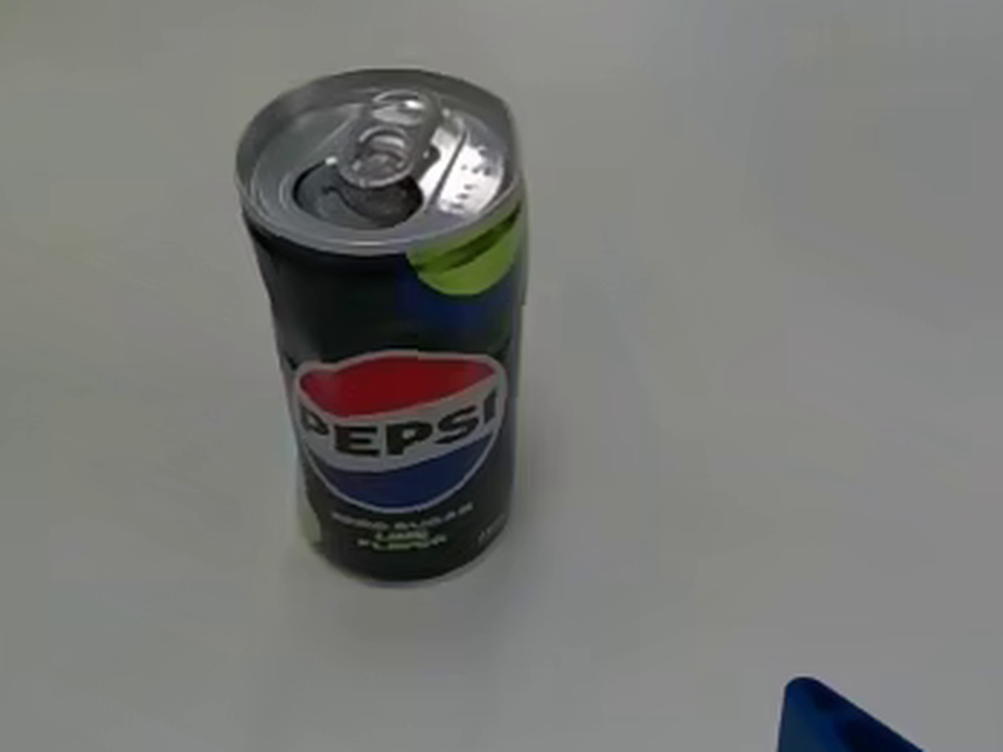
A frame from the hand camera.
* **max dimension of the can near (387, 246):** 4.3 inches
* **the can near (387, 246) grip opening:** 1.8 inches
* **the can near (387, 246) depth:** 7.3 inches
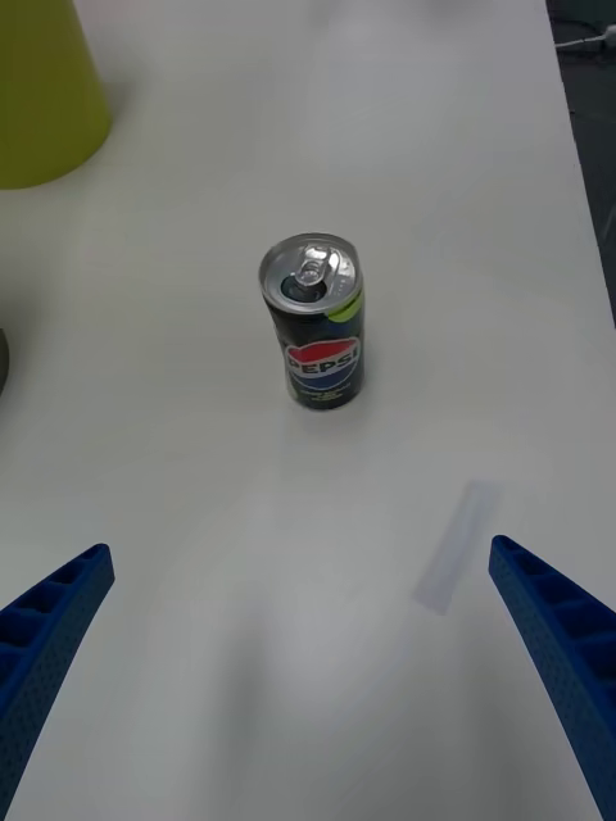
* **the can near (315, 298) depth:** 9.7 inches
